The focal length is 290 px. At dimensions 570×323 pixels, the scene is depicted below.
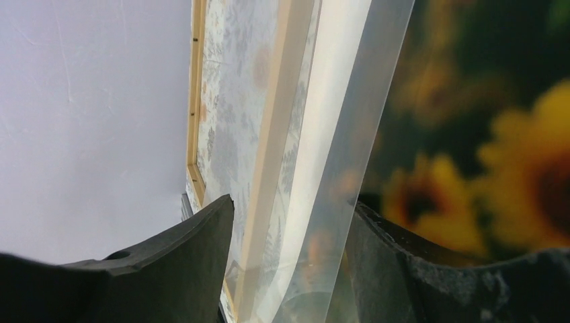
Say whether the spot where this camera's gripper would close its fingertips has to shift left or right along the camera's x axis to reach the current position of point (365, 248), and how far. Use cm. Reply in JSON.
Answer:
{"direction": "right", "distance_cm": 2.8}

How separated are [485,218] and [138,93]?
2.150 ft

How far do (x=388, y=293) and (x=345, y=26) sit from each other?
12.6cm

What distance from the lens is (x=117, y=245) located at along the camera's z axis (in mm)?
734

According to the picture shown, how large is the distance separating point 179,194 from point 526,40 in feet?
2.482

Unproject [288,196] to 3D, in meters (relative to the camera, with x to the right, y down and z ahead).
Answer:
(0.001, 0.024, 0.216)

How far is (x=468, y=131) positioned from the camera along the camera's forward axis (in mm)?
95

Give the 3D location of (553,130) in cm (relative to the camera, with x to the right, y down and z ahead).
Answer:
(7.0, -0.9, 7.5)

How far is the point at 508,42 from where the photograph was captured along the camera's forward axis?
0.083 meters

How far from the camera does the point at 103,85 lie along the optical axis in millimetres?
572

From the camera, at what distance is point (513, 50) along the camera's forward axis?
3.24 inches

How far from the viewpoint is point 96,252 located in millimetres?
717

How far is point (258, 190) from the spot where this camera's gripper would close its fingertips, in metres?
0.119

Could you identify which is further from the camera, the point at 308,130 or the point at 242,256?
the point at 242,256

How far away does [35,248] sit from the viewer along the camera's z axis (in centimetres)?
65.0

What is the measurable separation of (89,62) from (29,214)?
356 mm

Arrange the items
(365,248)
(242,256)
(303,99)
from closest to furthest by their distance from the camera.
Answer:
1. (365,248)
2. (303,99)
3. (242,256)

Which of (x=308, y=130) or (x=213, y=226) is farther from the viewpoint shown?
(x=308, y=130)

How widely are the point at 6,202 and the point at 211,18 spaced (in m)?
0.579

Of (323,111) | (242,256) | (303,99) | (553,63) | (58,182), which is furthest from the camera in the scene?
(58,182)

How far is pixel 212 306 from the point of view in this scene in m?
0.110

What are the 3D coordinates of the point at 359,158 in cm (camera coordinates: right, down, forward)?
(3.5, -0.3, 14.3)

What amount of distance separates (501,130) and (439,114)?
0.022 metres

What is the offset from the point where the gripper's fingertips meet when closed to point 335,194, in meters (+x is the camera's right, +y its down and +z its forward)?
(0.027, -0.002, 0.013)

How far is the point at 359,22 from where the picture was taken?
139 millimetres

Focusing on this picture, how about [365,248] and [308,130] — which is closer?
[365,248]

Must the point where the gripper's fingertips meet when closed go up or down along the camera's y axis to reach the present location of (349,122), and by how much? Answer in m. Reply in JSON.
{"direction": "up", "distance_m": 0.040}
